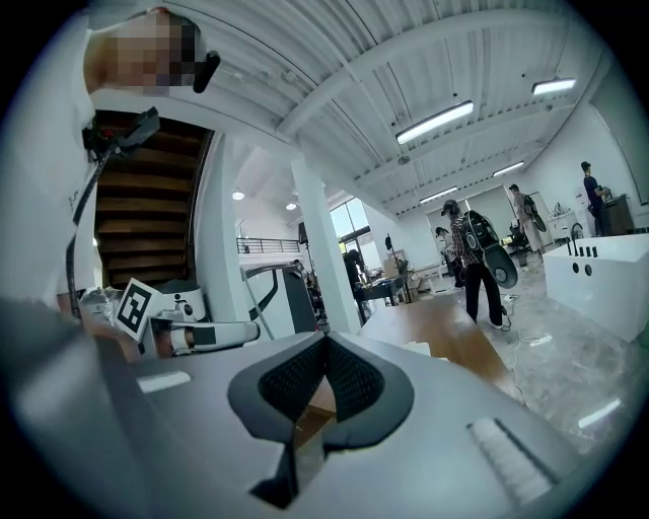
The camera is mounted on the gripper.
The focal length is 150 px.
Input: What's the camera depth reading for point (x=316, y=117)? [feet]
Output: 4.7 ft
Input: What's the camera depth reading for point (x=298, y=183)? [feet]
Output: 5.5 ft
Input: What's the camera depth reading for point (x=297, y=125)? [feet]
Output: 4.3 ft
